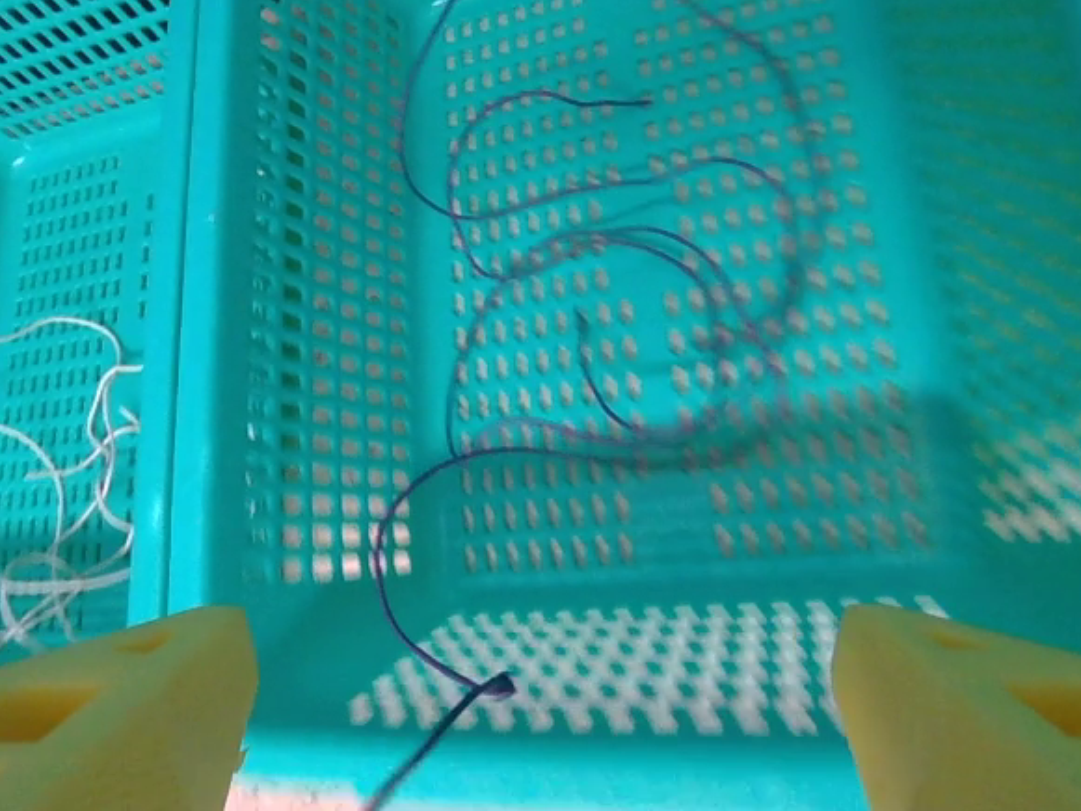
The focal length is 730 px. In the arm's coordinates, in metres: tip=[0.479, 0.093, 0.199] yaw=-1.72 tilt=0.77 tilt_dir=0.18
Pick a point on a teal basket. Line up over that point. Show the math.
Teal basket: pixel (64, 19)
Spot straight below the gripper: (692, 591)
Offset right in the image ~ -0.269 m
Offset up in the image ~ 0.260 m
Image right, in the arm's axes = (cos(yaw), sin(yaw)) = (cos(-1.72), sin(-1.72)) = (-0.149, -0.989)
Image up, in the arm's axes = (-sin(yaw), cos(yaw)) = (0.989, -0.149)
Move = offset right * image right + offset up * image up = -0.269 * (-0.149, -0.989) + 0.260 * (0.989, -0.149) = (0.297, 0.227) m
New position = tip + move = (0.479, 0.093) + (0.297, 0.227) = (0.776, 0.320) m
Length of the move = sqrt(0.297**2 + 0.227**2) = 0.374 m
Lined up before moving (within 0.02 m)? 0.374 >= 0.02, so no
